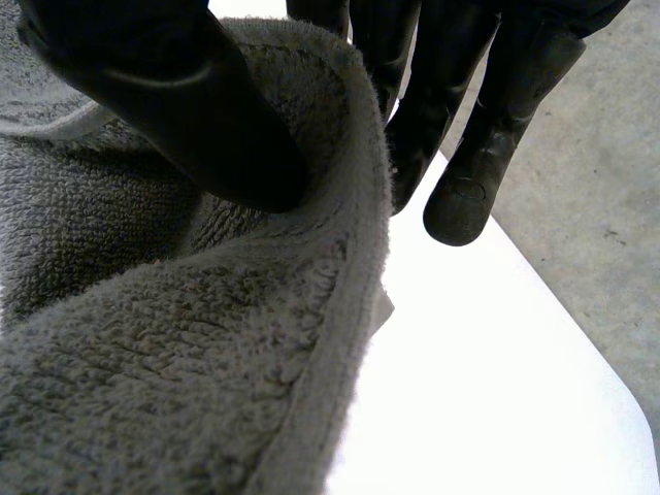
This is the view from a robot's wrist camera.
The distance between the camera and the spot at pixel (569, 146) comes out to 52.6 centimetres.
The distance between the camera and the spot at pixel (399, 289) comes out to 35.8 centimetres.
The distance between the camera and the spot at pixel (576, 422) comes out to 42.6 centimetres.
The distance between the camera and the spot at pixel (622, 188) comes out to 50.7 centimetres.
